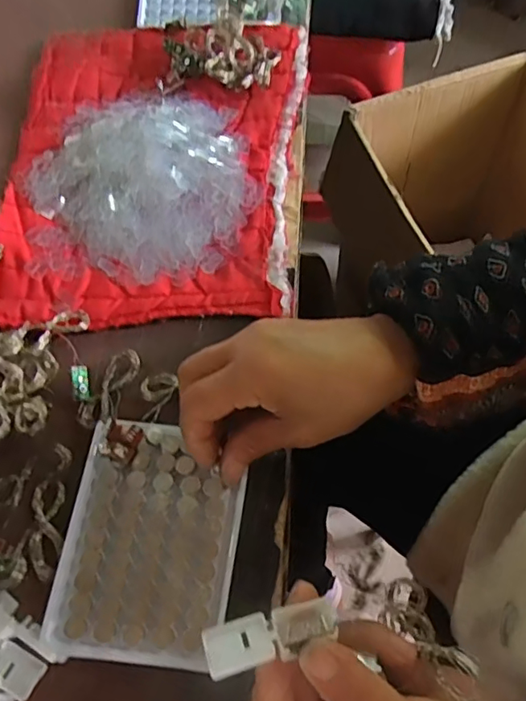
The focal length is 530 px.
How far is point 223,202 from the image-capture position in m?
0.421

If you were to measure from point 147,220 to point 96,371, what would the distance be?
4.79 inches

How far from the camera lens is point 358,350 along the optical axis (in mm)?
273

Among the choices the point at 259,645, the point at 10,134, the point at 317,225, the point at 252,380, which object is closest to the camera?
the point at 259,645

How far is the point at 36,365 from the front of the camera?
34.4 cm

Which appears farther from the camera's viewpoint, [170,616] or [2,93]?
[2,93]

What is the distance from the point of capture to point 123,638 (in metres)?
0.270

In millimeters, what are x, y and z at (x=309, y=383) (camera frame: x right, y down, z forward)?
(23, 17, 265)

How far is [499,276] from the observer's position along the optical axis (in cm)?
28.5

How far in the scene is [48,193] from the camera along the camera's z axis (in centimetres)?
43.2

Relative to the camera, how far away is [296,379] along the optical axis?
264 millimetres

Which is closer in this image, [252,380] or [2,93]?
[252,380]

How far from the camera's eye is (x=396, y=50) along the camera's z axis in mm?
955

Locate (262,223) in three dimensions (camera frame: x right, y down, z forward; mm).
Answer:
(1, -92, 412)

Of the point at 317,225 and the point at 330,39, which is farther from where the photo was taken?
the point at 317,225

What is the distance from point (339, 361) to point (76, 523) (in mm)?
179

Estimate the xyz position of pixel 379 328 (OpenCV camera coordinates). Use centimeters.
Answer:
(6.3, -1.1, 28.6)

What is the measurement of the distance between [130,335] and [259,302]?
0.091 meters

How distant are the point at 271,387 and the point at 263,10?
426mm

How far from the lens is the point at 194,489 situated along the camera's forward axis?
0.999ft

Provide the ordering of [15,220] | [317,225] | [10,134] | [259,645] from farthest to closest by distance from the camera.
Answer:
[317,225]
[10,134]
[15,220]
[259,645]

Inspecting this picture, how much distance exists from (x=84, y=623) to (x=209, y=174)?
0.321 meters

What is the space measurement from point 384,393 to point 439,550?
215 millimetres
